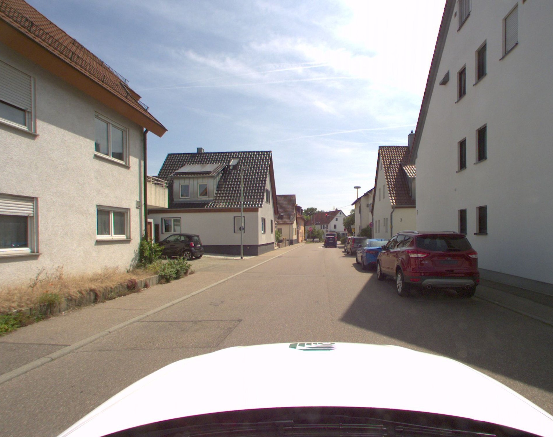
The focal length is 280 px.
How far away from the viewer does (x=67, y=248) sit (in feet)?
25.7

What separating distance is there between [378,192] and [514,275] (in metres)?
19.5

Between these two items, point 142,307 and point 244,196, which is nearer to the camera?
point 142,307

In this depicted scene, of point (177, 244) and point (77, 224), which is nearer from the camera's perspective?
point (77, 224)

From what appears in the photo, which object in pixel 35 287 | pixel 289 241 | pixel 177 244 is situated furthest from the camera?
pixel 289 241

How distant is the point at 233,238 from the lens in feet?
77.4

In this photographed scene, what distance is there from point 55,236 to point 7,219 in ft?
3.11

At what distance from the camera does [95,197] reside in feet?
29.1

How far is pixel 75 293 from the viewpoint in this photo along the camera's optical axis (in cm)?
656

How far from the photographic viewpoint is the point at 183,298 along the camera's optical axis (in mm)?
7486

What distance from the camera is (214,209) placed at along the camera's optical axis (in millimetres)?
23828

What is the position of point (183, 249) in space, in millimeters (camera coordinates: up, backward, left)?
(-1854, -17457, 5408)

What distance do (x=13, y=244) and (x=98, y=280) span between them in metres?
1.80

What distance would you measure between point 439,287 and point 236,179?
836 inches

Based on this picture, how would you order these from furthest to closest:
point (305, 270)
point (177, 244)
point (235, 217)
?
1. point (235, 217)
2. point (177, 244)
3. point (305, 270)

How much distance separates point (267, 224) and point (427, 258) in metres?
21.7

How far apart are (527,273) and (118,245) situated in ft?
40.0

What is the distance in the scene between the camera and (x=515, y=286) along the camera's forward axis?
7.23 meters

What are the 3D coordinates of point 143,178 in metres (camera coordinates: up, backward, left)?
(1.40, -11.03, 4.77)

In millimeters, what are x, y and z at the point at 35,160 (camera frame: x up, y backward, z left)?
(1281, -7203, 5427)

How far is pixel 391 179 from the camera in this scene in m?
22.5

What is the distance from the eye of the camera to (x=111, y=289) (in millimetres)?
7471
